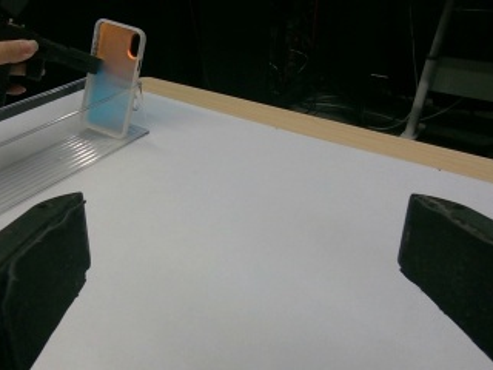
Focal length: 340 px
Q: Figure out the length of the phone case. Report lengths in millimeters. Tell me briefly.
A: Somewhere around 145 millimetres.
Q: Guess how far the phone case is from the lens. Report lengths in millimeters. Tell me briefly.
A: Roughly 441 millimetres.
